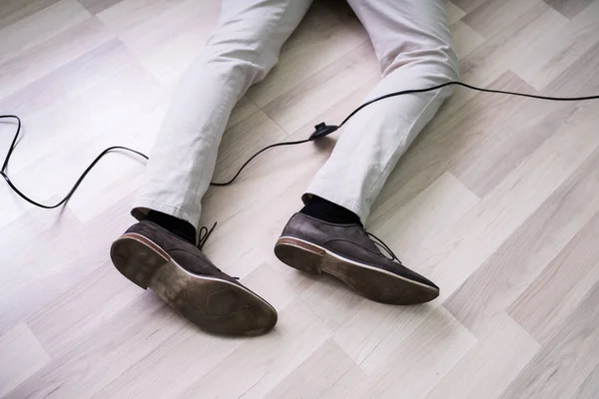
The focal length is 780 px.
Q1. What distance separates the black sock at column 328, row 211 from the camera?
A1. 1285mm

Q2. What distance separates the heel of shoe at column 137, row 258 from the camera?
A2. 1195mm

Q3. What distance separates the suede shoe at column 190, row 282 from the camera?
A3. 1199mm

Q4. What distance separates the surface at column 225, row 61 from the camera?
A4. 1345mm

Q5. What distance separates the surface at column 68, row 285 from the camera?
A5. 1282mm

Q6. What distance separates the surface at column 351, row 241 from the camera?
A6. 1252mm

